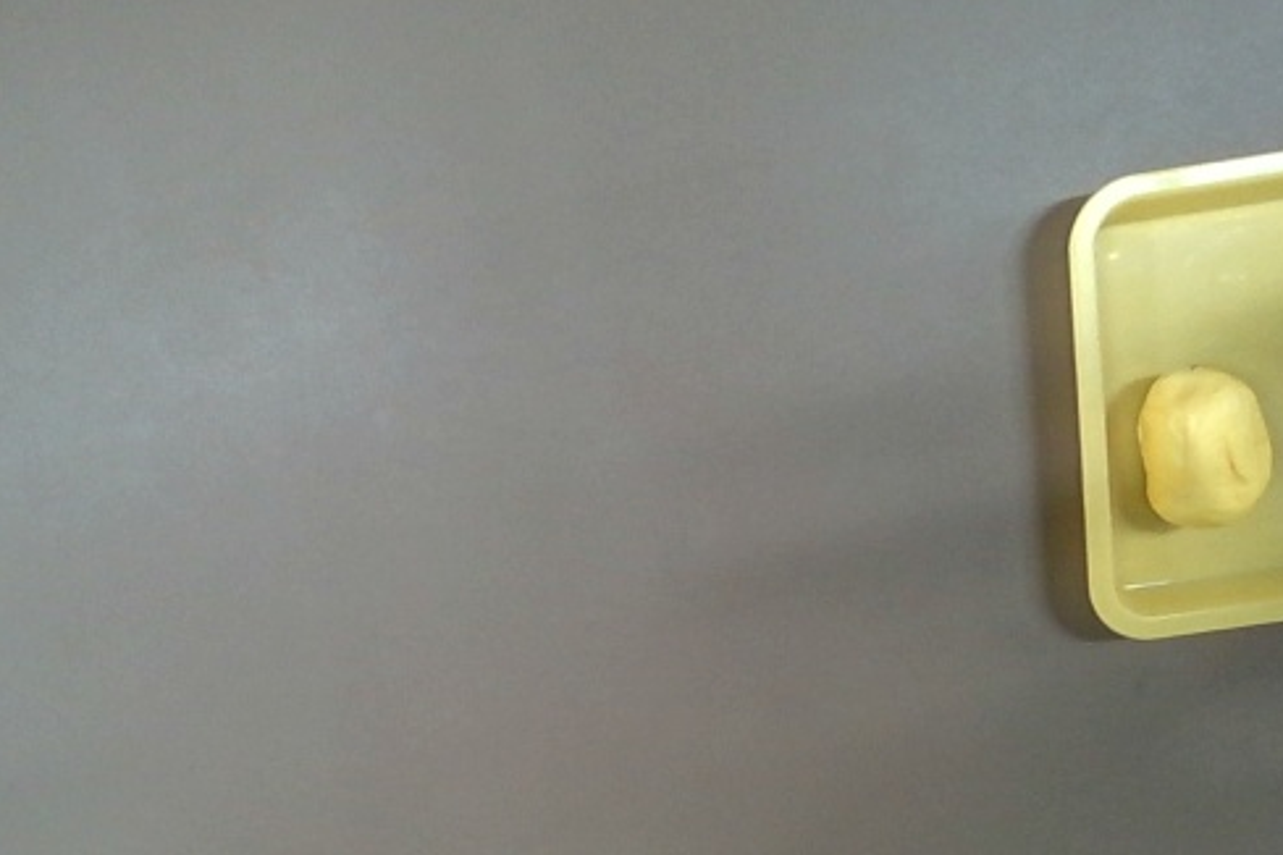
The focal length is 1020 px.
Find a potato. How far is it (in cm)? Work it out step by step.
Pixel: (1205, 441)
Endpoints: (1192, 368), (1218, 523)
Apparent size = √((1218 - 1192)² + (523 - 368)²) = 157 px
Physical size ≈ 8.8 cm
Distance from the camera = focal length × physical size / apparent size = 1020 × 8.8 / 157 = 57.2 cm
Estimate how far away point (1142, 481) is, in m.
0.601
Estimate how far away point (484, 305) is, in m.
0.593
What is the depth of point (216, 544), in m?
0.622
